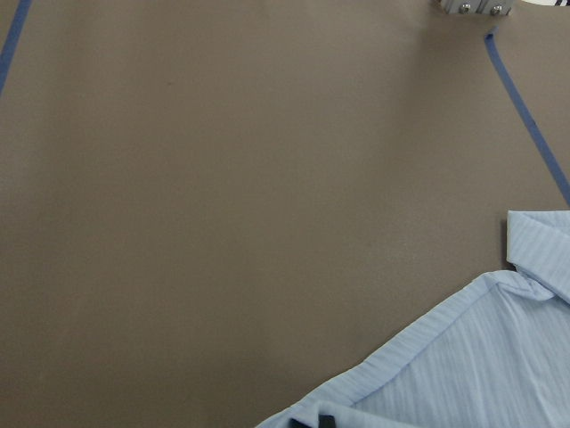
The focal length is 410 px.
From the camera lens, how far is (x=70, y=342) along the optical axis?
0.209 m

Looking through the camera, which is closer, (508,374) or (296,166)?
(508,374)

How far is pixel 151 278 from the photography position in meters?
0.231

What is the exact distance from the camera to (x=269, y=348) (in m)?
0.218

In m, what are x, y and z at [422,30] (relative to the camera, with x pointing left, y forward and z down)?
(-0.124, 0.373, -0.167)

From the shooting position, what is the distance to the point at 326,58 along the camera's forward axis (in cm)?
34.1

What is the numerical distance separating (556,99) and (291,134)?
0.230 m

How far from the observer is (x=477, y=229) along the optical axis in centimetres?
27.0

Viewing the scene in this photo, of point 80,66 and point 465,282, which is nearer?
point 465,282

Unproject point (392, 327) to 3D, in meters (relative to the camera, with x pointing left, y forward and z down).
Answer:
(-0.059, 0.230, 0.062)

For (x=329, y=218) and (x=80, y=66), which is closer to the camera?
(x=329, y=218)

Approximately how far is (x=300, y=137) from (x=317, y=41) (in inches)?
4.34

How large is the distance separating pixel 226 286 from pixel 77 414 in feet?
0.303

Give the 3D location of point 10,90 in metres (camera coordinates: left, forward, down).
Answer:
(0.194, 0.290, -0.089)

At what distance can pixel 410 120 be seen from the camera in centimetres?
31.4

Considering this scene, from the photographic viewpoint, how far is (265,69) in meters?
0.327

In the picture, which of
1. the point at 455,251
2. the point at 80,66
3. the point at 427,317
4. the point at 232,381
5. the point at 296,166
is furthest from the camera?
the point at 80,66

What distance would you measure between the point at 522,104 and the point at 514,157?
6.1cm

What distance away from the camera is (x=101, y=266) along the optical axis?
0.232 meters

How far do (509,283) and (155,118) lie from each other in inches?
10.00

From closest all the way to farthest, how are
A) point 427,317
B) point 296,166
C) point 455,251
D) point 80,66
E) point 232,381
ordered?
point 232,381 < point 427,317 < point 455,251 < point 296,166 < point 80,66

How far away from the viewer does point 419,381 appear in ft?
0.701

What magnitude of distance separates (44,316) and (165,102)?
0.534 feet
